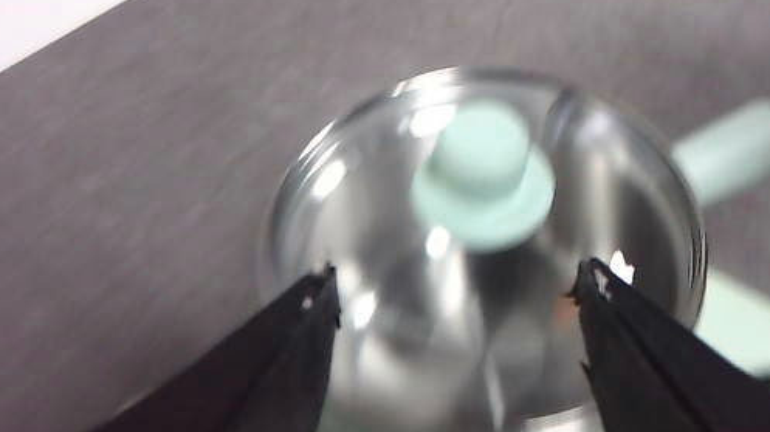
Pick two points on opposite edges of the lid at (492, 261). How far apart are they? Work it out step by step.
True size ≈ 15.6 cm
Edge pixels: (271, 215), (698, 304)
Size in pixels = √((698 − 271)² + (304 − 215)²) = 436 px
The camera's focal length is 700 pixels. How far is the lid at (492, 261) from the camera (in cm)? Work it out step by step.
Distance from the camera = focal length × true size ÷ size in pixels = 700 × 15.6 ÷ 436 = 25.0 cm
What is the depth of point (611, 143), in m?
0.293
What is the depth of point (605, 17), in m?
0.594
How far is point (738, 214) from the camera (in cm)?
44.0
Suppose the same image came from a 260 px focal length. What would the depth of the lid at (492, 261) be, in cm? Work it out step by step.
Distance from the camera = focal length × true size ÷ size in pixels = 260 × 15.6 ÷ 436 = 9.3 cm
